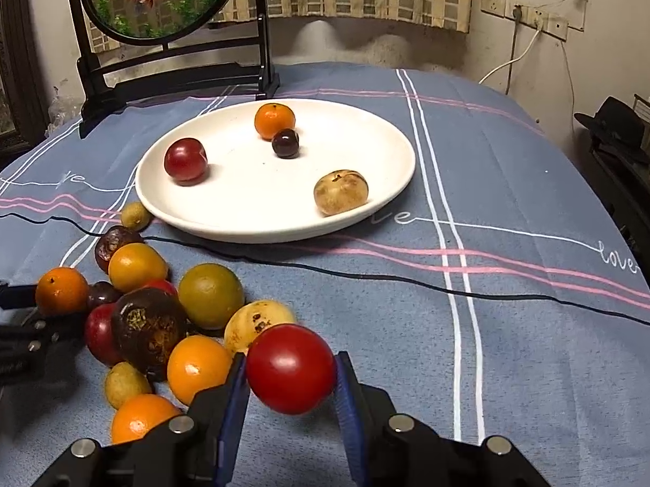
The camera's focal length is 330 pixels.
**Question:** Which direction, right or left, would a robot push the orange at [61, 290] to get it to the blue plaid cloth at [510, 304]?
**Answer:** Right.

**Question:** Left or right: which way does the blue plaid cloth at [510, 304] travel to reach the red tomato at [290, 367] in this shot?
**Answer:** Left.

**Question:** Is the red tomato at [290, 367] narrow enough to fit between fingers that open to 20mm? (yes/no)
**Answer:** No.

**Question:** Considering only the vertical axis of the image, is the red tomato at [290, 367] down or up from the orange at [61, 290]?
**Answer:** Down.

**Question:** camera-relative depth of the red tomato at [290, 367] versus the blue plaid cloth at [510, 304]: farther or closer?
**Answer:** Closer.

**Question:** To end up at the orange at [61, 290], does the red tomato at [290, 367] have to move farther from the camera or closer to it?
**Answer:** Farther.

